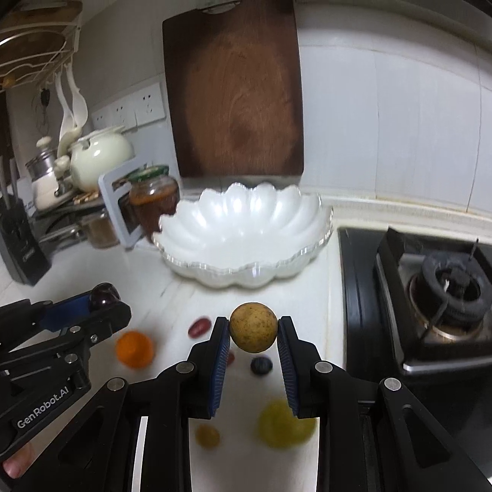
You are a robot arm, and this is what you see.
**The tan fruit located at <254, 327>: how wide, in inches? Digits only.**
0.9

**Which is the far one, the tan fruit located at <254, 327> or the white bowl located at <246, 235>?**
white bowl

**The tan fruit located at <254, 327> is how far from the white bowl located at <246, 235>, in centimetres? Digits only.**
32.9

